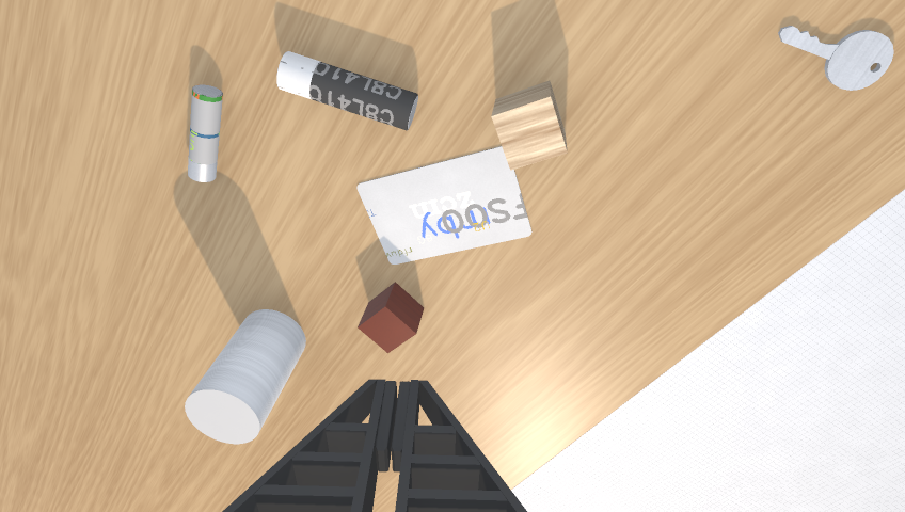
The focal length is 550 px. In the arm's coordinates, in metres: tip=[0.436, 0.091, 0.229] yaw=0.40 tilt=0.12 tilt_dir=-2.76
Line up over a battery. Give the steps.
Battery: pixel (347, 90)
Where the gripper would land: (484, 104)
Error right in the picture ~ -0.063 m
Error up in the picture ~ 0.008 m
Picture right, in the arm's axes = (cos(yaw), sin(yaw)) = (cos(0.40), sin(0.40)) = (0.921, 0.389)
Picture up, in the arm's axes = (-sin(yaw), cos(yaw)) = (-0.389, 0.921)
Move = error right * picture right + error up * picture up = -0.063 * (0.921, 0.389) + 0.008 * (-0.389, 0.921) = (-0.061, -0.017) m
Target = tip + move = (0.436, 0.091) + (-0.061, -0.017) = (0.375, 0.074) m
Distance to move = sqrt((-0.061)**2 + (-0.017)**2) = 0.063 m
Lined up already (within 0.02 m)? 0.063 >= 0.02, so no
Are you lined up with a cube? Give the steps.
Cube: pixel (529, 126)
Where the gripper would land: (484, 104)
Error right in the picture ~ 0.023 m
Error up in the picture ~ 0.000 m
Picture right, in the arm's axes = (cos(yaw), sin(yaw)) = (cos(0.40), sin(0.40)) = (0.921, 0.389)
Picture up, in the arm's axes = (-sin(yaw), cos(yaw)) = (-0.389, 0.921)
Move = error right * picture right + error up * picture up = 0.023 * (0.921, 0.389) + 0.000 * (-0.389, 0.921) = (0.021, 0.009) m
Target = tip + move = (0.436, 0.091) + (0.021, 0.009) = (0.457, 0.100) m
Distance to move = sqrt(0.021**2 + 0.009**2) = 0.023 m
Lined up (within 0.02 m)? 0.023 >= 0.02, so no
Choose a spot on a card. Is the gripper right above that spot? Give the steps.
Card: pixel (446, 207)
Where the gripper would land: (484, 104)
Error right in the picture ~ -0.018 m
Error up in the picture ~ -0.058 m
Picture right, in the arm's axes = (cos(yaw), sin(yaw)) = (cos(0.40), sin(0.40)) = (0.921, 0.389)
Picture up, in the arm's axes = (-sin(yaw), cos(yaw)) = (-0.389, 0.921)
Move = error right * picture right + error up * picture up = -0.018 * (0.921, 0.389) + (-0.058) * (-0.389, 0.921) = (0.006, -0.060) m
Target = tip + move = (0.436, 0.091) + (0.006, -0.060) = (0.442, 0.031) m
Distance to move = sqrt(0.006**2 + (-0.060)**2) = 0.060 m
Lined up (within 0.02 m)? 0.060 >= 0.02, so no
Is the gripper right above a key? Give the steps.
Key: pixel (846, 56)
Where the gripper would land: (484, 104)
Error right in the picture ~ 0.153 m
Error up in the picture ~ 0.031 m
Picture right, in the arm's axes = (cos(yaw), sin(yaw)) = (cos(0.40), sin(0.40)) = (0.921, 0.389)
Picture up, in the arm's axes = (-sin(yaw), cos(yaw)) = (-0.389, 0.921)
Move = error right * picture right + error up * picture up = 0.153 * (0.921, 0.389) + 0.031 * (-0.389, 0.921) = (0.129, 0.088) m
Target = tip + move = (0.436, 0.091) + (0.129, 0.088) = (0.565, 0.179) m
Distance to move = sqrt(0.129**2 + 0.088**2) = 0.156 m
Lined up (within 0.02 m)? 0.156 >= 0.02, so no
